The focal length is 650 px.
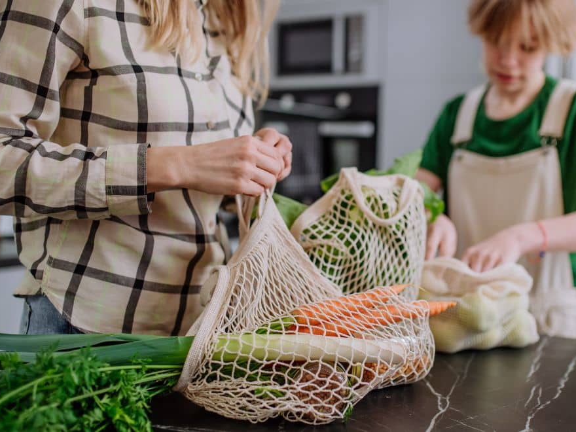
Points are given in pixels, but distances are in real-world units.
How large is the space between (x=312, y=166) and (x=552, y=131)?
1.64 metres

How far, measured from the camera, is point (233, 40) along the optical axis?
995 millimetres

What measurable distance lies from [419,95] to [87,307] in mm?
2365

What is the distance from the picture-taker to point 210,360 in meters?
0.67

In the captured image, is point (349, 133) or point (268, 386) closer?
point (268, 386)

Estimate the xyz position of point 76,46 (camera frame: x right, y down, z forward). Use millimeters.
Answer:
(-245, -197, 762)

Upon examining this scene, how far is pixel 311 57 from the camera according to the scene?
3172mm

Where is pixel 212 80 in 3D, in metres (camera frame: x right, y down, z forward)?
(-0.11, -0.19, 0.91)

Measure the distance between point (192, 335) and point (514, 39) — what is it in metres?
1.03

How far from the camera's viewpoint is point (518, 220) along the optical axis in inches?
61.2

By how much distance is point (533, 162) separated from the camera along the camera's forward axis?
149cm

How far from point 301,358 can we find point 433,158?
3.65ft

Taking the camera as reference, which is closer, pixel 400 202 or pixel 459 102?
pixel 400 202

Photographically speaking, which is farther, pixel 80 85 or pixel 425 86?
pixel 425 86

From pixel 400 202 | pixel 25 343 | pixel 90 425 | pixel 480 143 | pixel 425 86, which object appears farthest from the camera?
pixel 425 86

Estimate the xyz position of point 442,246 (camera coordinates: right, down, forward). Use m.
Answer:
(0.28, 0.05, 1.15)

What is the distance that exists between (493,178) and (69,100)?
1.08 m

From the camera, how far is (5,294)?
1726 mm

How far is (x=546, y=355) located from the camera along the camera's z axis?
3.33 feet

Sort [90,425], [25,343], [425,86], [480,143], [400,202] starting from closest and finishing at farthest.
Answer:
1. [90,425]
2. [25,343]
3. [400,202]
4. [480,143]
5. [425,86]

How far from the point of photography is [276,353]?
66 centimetres

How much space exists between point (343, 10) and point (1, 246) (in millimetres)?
1927

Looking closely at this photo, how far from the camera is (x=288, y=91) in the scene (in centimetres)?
326
